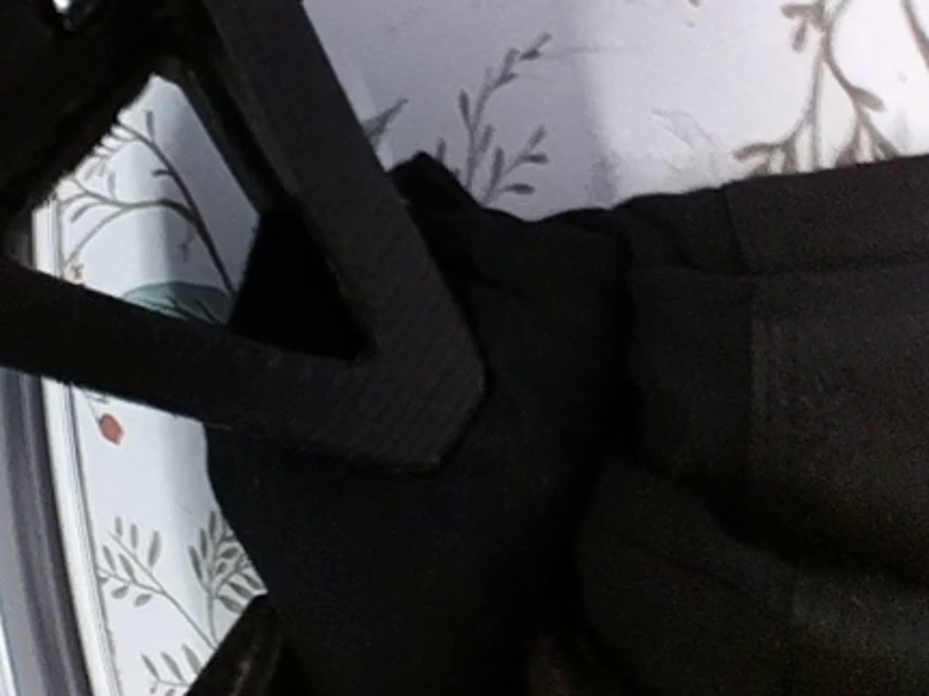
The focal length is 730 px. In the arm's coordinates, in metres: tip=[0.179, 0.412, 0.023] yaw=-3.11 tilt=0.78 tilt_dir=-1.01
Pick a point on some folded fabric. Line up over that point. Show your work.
Folded fabric: pixel (822, 382)
Where the gripper would land: (403, 621)
Gap right in the picture ≈ 0.055 m
Gap up in the picture ≈ 0.030 m
Picture right, in the arm's axes = (cos(yaw), sin(yaw)) = (cos(-3.11), sin(-3.11)) = (-1.000, -0.032)
Picture up, in the arm's axes = (-sin(yaw), cos(yaw)) = (0.032, -1.000)
Move = gap right × picture right + gap up × picture up = 0.055 × (-1.000, -0.032) + 0.030 × (0.032, -1.000) = (-0.054, -0.032) m
New position = tip + move = (0.179, 0.412) + (-0.054, -0.032) = (0.125, 0.380) m
Length of the move = √((-0.054)² + (-0.032)²) = 0.063 m
Lined up before the move (within 0.02 m)? 0.063 ≥ 0.02, so no
